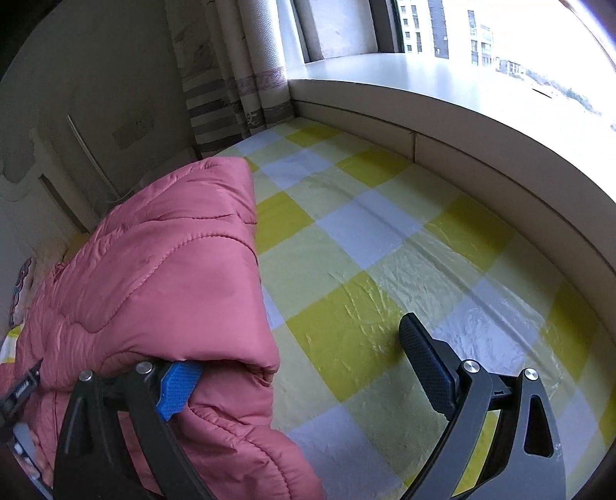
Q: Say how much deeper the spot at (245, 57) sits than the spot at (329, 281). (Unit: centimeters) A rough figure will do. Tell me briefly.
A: Roughly 11 centimetres.
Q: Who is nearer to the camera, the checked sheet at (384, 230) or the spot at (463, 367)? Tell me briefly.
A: Going with the spot at (463, 367).
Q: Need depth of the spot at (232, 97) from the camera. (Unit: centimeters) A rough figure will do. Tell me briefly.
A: Roughly 46 centimetres.
